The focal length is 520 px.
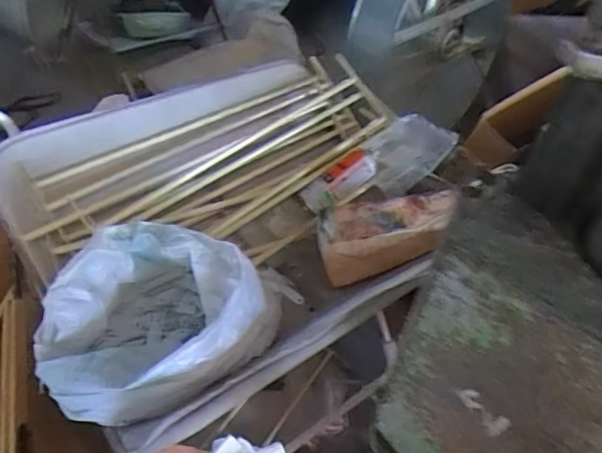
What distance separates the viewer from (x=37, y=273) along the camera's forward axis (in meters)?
0.903

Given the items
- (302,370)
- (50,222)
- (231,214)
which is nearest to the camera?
(50,222)

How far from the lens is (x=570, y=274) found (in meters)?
0.141

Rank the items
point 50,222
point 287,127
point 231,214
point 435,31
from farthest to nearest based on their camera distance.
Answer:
point 435,31, point 287,127, point 231,214, point 50,222

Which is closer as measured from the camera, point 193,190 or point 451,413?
point 451,413

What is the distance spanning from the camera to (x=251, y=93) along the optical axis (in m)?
1.193

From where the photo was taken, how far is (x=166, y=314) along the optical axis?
0.841 m

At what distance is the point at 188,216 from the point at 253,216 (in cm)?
12.5

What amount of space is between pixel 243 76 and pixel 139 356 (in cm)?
73.5

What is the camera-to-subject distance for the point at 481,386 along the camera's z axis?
0.166 meters

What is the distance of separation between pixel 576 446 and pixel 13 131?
114.0 cm

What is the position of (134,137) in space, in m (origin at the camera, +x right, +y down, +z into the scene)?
(-0.364, -0.196, 1.139)

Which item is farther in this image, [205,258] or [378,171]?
[378,171]

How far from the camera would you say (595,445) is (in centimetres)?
13.9

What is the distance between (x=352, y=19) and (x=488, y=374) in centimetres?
167.3

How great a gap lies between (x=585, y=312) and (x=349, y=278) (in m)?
0.782

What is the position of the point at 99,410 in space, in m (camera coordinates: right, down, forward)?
(-0.261, 0.238, 0.674)

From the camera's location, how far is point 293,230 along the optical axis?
3.234ft

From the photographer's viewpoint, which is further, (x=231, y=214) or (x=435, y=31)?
(x=435, y=31)

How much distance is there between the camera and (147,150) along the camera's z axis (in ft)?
3.441

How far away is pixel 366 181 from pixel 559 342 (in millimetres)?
932

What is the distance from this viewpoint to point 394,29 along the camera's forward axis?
5.506 feet

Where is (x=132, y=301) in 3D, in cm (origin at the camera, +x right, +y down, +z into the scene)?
(-27.8, 12.4, 86.0)
